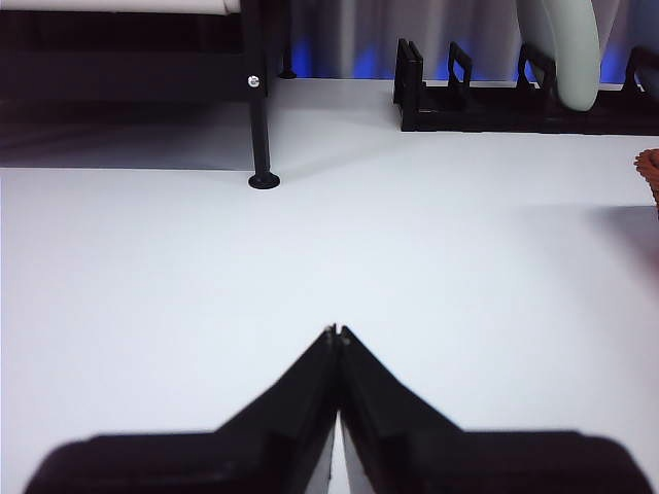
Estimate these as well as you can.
depth reading for the point at 170,395:
24.5cm
the point at 316,399 depth estimate:
9.0cm
the point at 3,347 distance from lens:
27.0cm
z offset the point at 5,255 from the point at 584,339:
6.1cm
the point at 417,62 observed depth:
51.9cm
depth reading for the point at 295,403:
8.7cm
Euclidean the point at 417,62–the point at 316,399:
49.8cm
